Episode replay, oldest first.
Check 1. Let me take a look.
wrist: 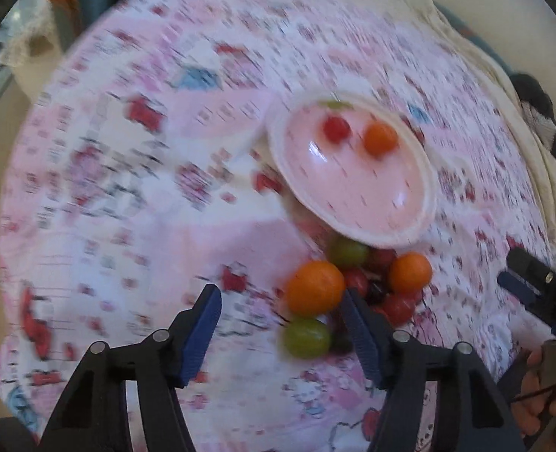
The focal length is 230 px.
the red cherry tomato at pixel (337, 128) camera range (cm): 22.6
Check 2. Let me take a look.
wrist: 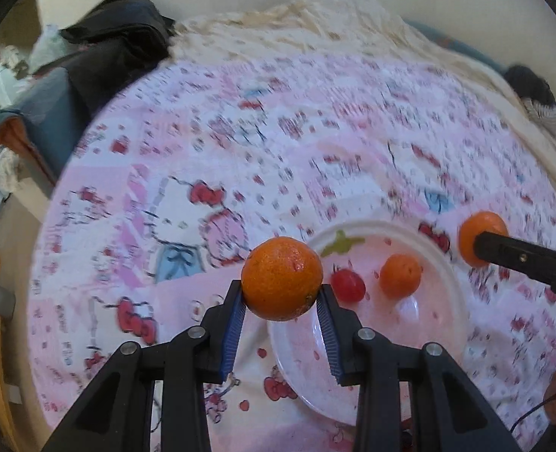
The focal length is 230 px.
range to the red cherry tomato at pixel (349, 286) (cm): 19.5
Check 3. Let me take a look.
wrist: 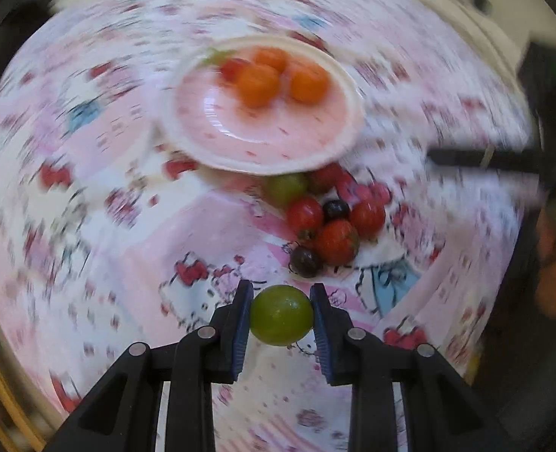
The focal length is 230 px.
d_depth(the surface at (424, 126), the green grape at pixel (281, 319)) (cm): 12.3
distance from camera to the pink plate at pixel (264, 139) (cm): 20.7
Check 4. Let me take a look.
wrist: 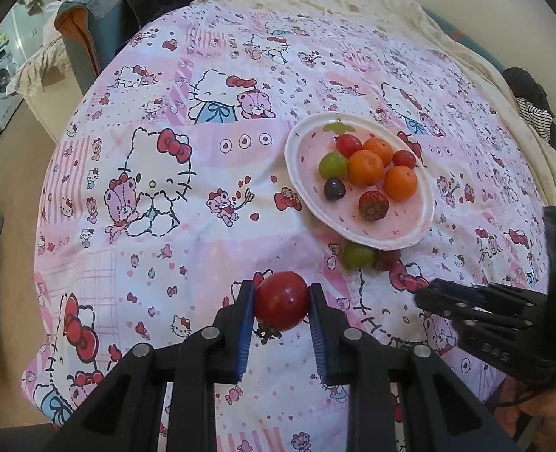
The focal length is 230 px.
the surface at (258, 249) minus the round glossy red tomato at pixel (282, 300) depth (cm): 9.3
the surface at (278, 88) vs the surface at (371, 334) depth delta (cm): 12.0
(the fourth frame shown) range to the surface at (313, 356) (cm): 17.2
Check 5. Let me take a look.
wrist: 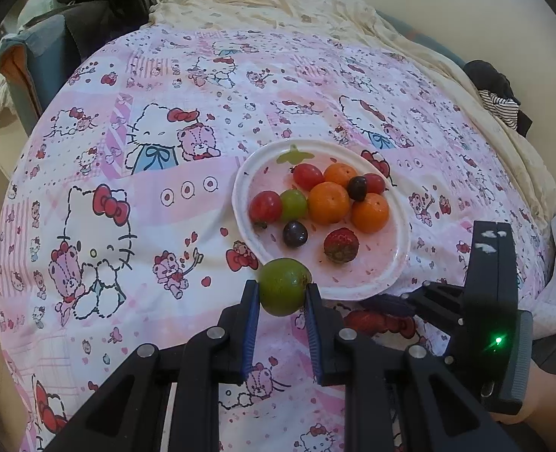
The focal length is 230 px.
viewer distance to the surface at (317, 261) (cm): 22.1
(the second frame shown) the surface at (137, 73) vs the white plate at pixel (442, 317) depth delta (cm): 42.5
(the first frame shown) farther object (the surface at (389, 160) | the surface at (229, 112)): surface at (389, 160)
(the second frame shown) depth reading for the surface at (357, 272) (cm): 22.2
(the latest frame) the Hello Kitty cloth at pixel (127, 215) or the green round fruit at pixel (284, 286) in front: green round fruit
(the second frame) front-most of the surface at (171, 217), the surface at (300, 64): surface at (171, 217)
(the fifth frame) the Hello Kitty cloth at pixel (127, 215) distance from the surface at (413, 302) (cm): 27.0
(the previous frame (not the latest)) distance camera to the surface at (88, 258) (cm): 15.9
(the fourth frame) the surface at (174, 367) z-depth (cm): 6.2
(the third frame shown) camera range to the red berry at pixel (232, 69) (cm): 19.8
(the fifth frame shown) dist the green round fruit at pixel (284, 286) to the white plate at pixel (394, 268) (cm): 14.9
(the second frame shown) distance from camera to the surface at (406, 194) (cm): 24.7
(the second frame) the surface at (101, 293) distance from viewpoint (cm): 16.7
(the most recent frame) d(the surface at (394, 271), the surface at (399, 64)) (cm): 86.7
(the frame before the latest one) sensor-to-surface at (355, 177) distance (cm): 24.9
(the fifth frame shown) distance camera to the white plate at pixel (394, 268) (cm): 21.0
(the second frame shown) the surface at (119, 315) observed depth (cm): 16.3
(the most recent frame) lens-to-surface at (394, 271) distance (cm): 20.6
